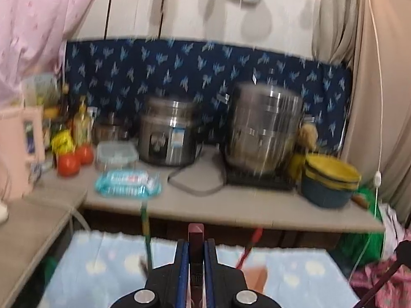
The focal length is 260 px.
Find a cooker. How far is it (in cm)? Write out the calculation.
Pixel: (168, 135)
Edge pixels: (164, 166), (172, 99)
Span in the image = √((172 - 164)² + (166 - 99)²) = 67 px
Actual span ≈ 25.6 cm
Distance = focal length · actual span / span in the image = 260 · 25.6 / 67 = 99.3 cm
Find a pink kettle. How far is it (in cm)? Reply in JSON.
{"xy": [14, 154], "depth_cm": 57.3}
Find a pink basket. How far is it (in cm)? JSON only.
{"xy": [256, 276], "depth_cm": 39.3}
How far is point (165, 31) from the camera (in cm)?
114.7
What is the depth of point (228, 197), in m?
0.865
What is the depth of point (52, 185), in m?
0.715
